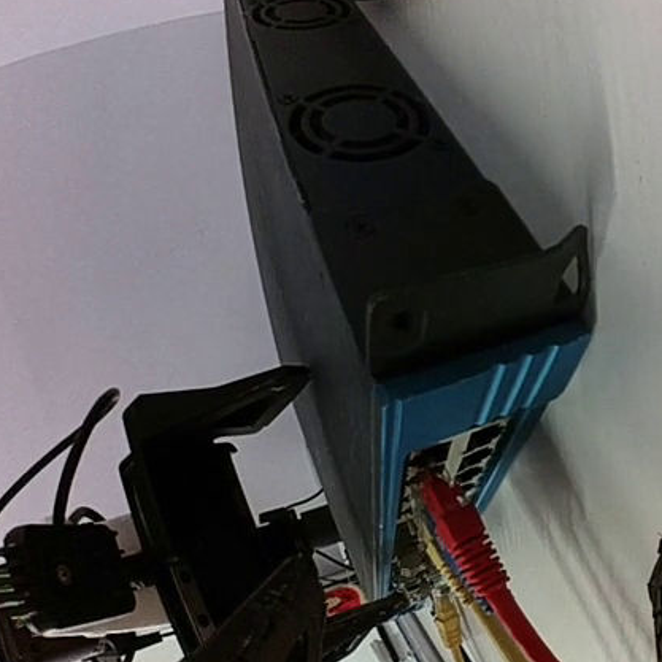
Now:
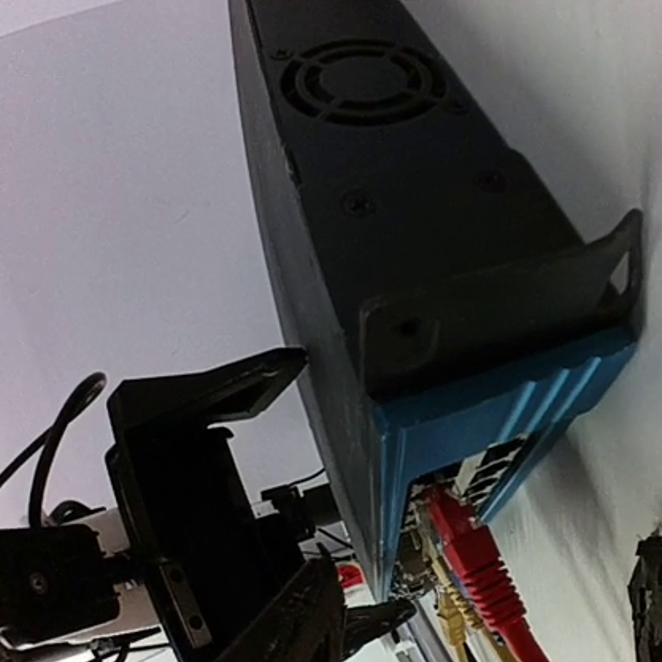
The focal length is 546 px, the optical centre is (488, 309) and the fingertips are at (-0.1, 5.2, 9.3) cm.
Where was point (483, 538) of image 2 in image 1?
[471, 514]
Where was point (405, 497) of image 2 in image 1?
[402, 478]
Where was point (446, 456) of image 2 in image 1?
[436, 434]
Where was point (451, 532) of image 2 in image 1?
[442, 509]
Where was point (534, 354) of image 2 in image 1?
[504, 343]
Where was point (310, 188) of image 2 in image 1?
[320, 214]
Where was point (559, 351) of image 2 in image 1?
[524, 340]
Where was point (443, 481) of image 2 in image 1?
[434, 465]
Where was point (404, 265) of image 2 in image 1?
[397, 276]
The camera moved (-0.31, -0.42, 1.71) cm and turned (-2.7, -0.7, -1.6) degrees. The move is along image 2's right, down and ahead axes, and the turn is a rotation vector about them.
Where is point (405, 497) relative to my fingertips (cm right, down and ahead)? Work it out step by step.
Match in image 1: (402, 478)
Lens distortion: small
Without the rotation = (402, 478) rotated by (2.7, 0.7, 1.6) degrees = (406, 448)
Disparity in y = 448 - 497 = -49 px
Pixels from centre = 448 - 309 = 139 px
Depth = (focal length * move down - pixels from centre * move ahead) / disparity = (546 * (-0.42) - 139 * 1.71) / (-49) = (-229.32 - 237.69) / (-49) = -467.01 / (-49) = 9.5 cm
Right of the camera: about -1.5 cm
Down from the camera: about 3.5 cm
Offset = (right, down, depth) - fingertips = (-1.5, 3.5, 9.5) - (-0.1, 5.2, 9.3) = (-1.4, -1.7, 0.2) cm
Would closing now pinch that exact spot? maybe
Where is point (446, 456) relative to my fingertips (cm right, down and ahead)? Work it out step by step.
Match in image 1: (436, 434)
Lens distortion: small
Without the rotation = (436, 434) rotated by (2.7, 0.7, 1.6) degrees = (440, 406)
Disparity in y = 406 - 456 = -50 px
Pixels from centre = 406 - 309 = 97 px
Depth = (focal length * move down - pixels from centre * move ahead) / disparity = (546 * (-0.42) - 97 * 1.71) / (-50) = (-229.32 - 165.87) / (-50) = -395.19 / (-50) = 7.9 cm
Right of the camera = (x - centre x) * depth / focal length = (446 - 488) * 7.9 / 546 = -0.6 cm
Down from the camera = (y - centre y) * depth / focal length = (456 - 309) * 7.9 / 546 = 2.1 cm
Offset = (right, down, depth) - fingertips = (-0.6, 2.1, 7.9) - (-0.1, 5.2, 9.3) = (-0.5, -3.1, -1.4) cm
Would closing now pinch that exact spot? no
